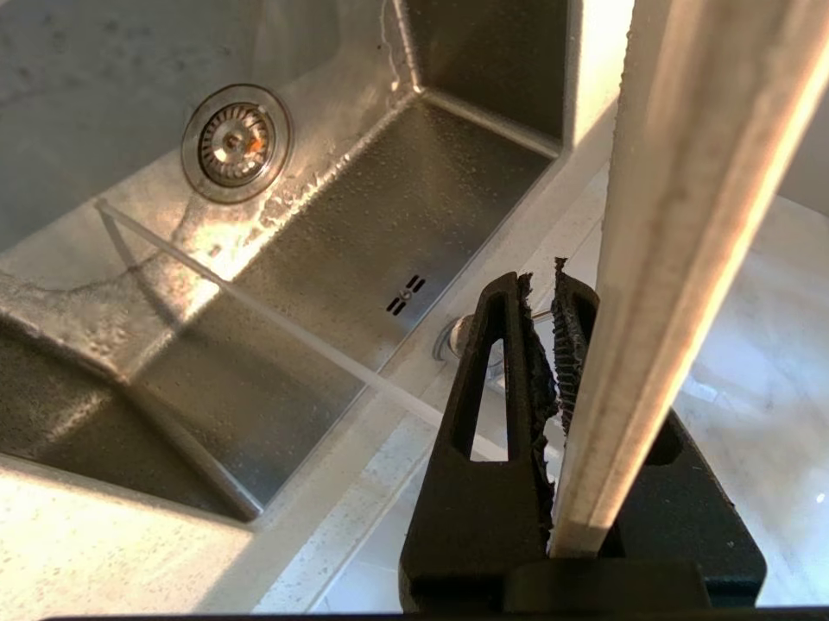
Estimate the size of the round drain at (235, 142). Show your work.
Physical size ≈ 11.0 cm
Edges: (235, 85), (235, 202)
Size in pixels = 202 - 85 = 117 px
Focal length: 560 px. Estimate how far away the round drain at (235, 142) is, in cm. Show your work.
Distance from the camera = focal length · physical size / size in pixels = 560 · 11.0 / 117 = 52.6 cm
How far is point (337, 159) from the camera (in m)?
0.633
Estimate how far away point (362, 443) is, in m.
0.545
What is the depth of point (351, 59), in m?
0.584
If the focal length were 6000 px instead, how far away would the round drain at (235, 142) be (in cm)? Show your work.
Distance from the camera = focal length · physical size / size in pixels = 6000 · 11.0 / 117 = 564.1 cm
